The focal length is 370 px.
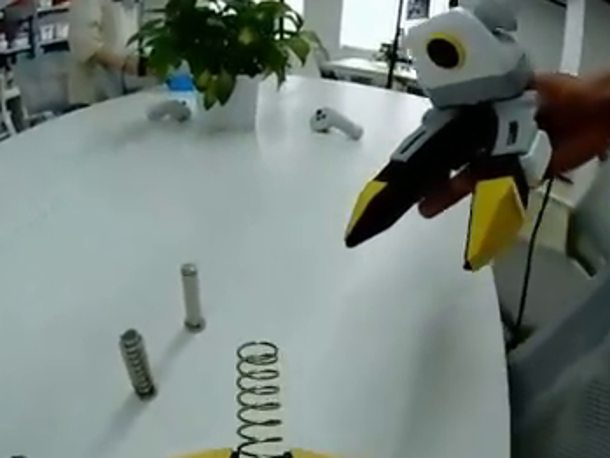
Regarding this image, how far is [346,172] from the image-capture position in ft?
2.046

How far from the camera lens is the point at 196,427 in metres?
0.205

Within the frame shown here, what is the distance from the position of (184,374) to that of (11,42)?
5178 millimetres

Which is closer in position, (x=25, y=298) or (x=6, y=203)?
(x=25, y=298)

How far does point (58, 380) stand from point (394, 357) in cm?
26.5

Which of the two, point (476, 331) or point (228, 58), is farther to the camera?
point (228, 58)

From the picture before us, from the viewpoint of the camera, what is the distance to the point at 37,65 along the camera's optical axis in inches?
74.13

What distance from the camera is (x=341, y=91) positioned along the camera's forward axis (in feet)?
4.903

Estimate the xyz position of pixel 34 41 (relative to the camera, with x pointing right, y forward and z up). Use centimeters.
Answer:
(-295.0, 298.3, 231.5)

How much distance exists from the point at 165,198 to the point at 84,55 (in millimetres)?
1117

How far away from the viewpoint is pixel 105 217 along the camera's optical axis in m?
0.427

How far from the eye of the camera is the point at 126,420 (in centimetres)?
19.9

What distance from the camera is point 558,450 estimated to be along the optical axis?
0.192 meters

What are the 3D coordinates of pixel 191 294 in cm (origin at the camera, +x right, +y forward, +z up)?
(-8.5, 26.4, -4.8)

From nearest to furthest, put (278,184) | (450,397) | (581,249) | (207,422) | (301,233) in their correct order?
(207,422)
(450,397)
(301,233)
(278,184)
(581,249)

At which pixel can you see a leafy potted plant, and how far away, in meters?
(226, 37), 0.664 meters

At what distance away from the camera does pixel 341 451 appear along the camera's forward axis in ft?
0.662

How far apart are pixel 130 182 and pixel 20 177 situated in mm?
272
